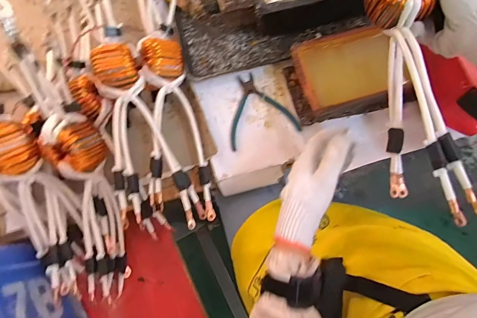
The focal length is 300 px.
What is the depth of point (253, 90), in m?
0.544
